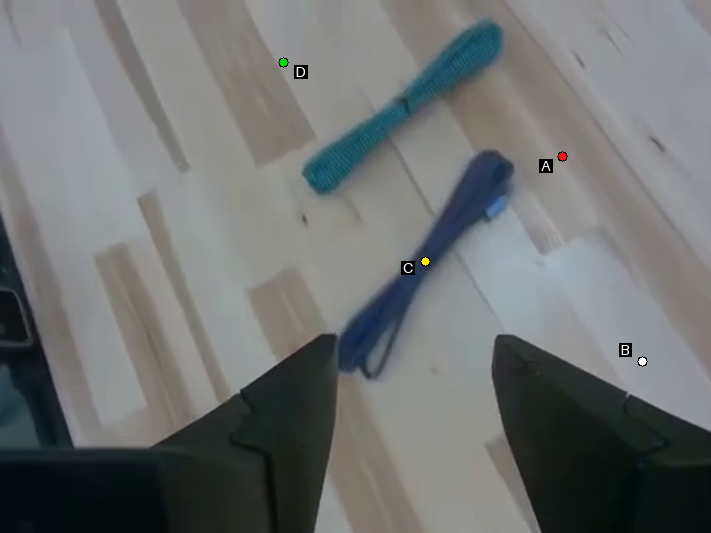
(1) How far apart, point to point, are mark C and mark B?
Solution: 0.139 metres
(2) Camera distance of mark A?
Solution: 0.308 metres
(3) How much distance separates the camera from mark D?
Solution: 0.357 metres
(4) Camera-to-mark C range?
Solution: 0.299 metres
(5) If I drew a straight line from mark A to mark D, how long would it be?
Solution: 0.209 metres
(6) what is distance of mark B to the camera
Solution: 0.271 metres
